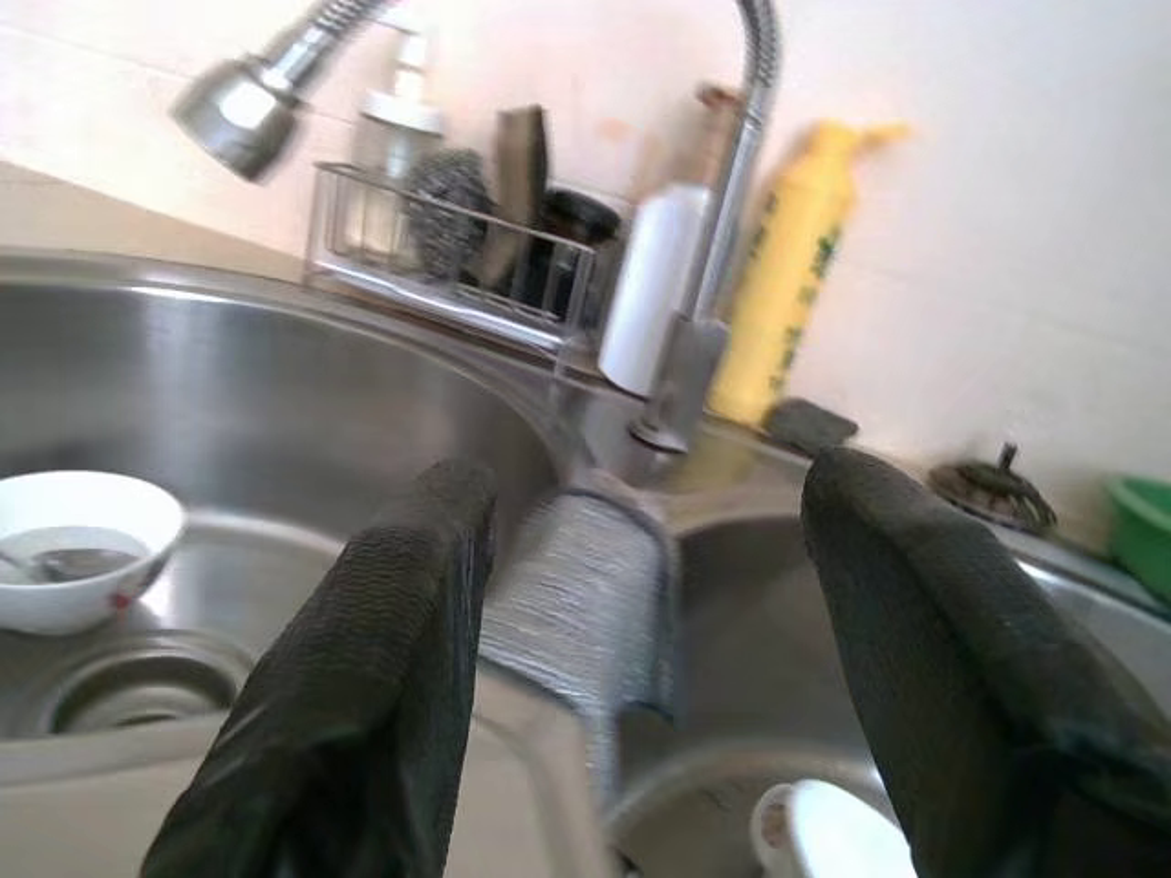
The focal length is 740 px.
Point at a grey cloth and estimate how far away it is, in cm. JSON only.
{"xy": [577, 595], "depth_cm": 26.1}
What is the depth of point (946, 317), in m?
0.46
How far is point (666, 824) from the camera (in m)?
0.38
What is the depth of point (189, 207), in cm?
61.0
